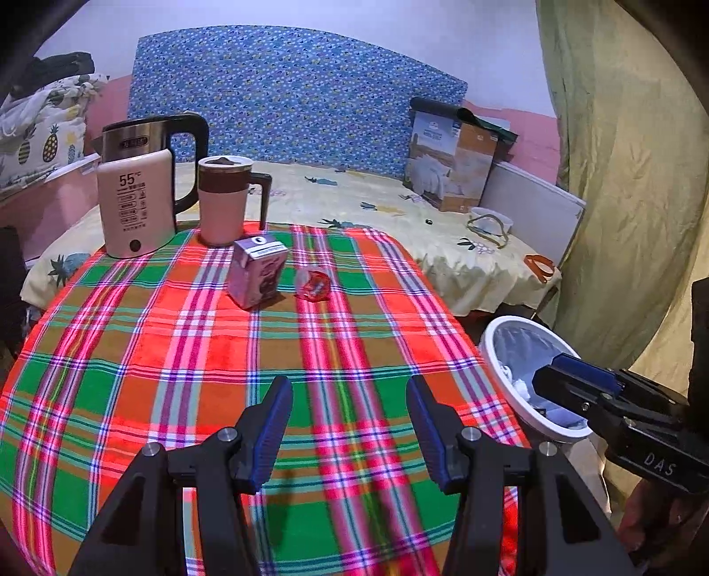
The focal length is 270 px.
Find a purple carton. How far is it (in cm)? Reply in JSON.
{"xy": [259, 275], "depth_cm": 27.3}
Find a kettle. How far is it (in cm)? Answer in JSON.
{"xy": [132, 208], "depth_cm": 28.3}
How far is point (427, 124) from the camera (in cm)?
116.6
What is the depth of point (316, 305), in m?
0.33
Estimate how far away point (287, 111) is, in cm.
110.1
